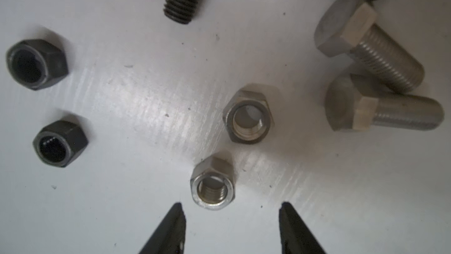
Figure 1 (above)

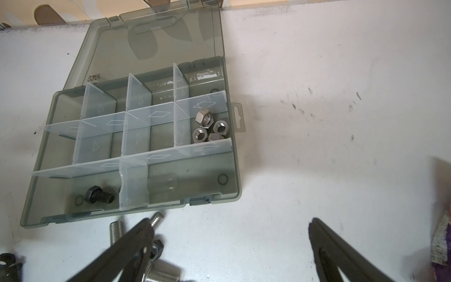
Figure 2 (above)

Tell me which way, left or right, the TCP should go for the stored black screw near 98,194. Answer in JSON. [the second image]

{"estimate": "left"}

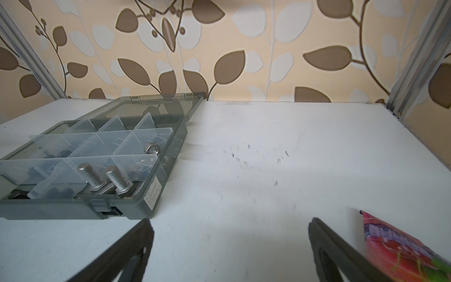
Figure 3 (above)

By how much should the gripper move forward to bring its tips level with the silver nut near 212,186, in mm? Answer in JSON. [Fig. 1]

{"estimate_mm": 25}

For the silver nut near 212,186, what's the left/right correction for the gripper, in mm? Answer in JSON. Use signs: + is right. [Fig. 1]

{"right_mm": -9}

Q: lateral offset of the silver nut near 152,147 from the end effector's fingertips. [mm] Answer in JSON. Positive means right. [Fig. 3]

{"right_mm": -139}

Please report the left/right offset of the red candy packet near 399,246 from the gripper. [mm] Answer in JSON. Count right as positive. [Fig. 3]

{"right_mm": 141}

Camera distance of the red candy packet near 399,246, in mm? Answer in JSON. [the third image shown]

{"estimate_mm": 130}

